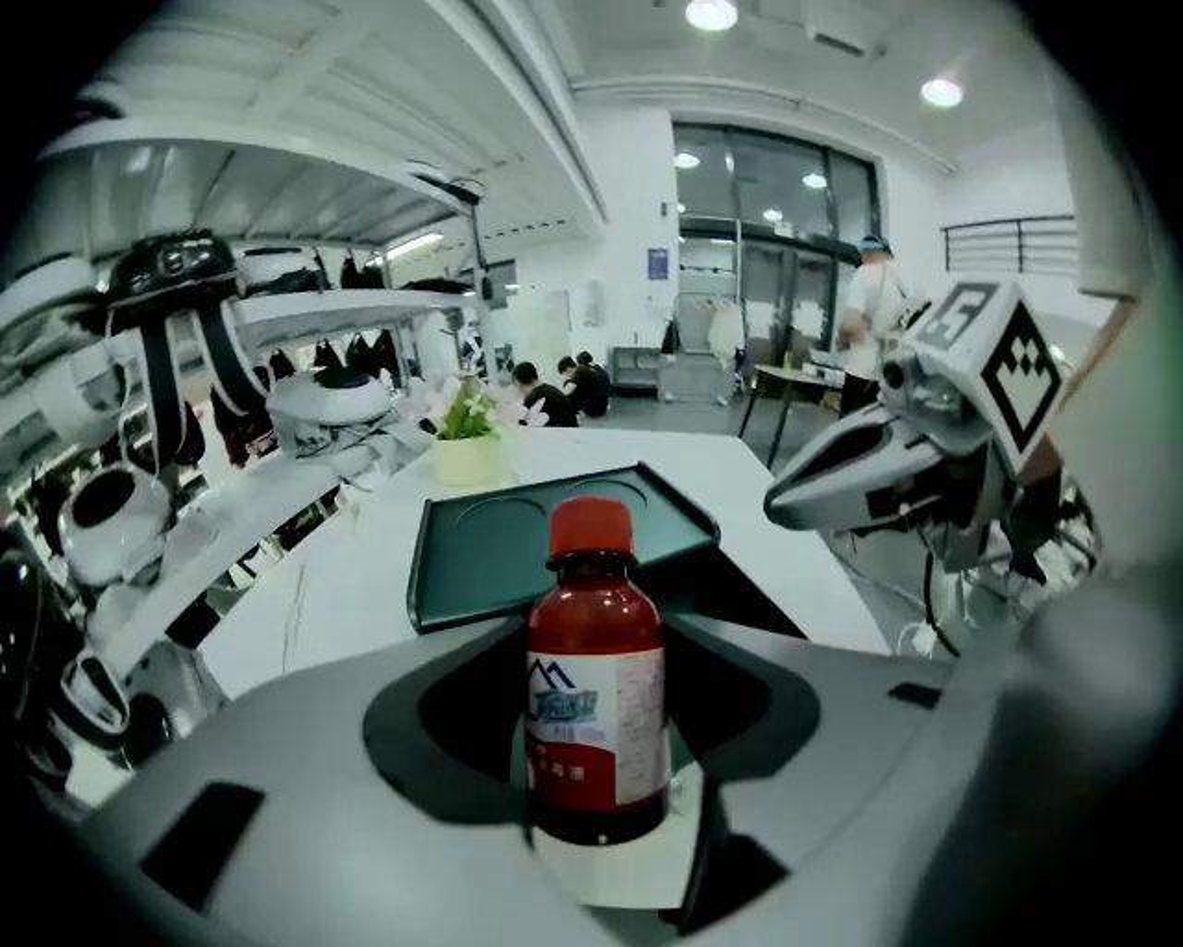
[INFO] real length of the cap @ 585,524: 26 mm.
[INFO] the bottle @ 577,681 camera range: 70 mm.
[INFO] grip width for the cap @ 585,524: 18 mm.
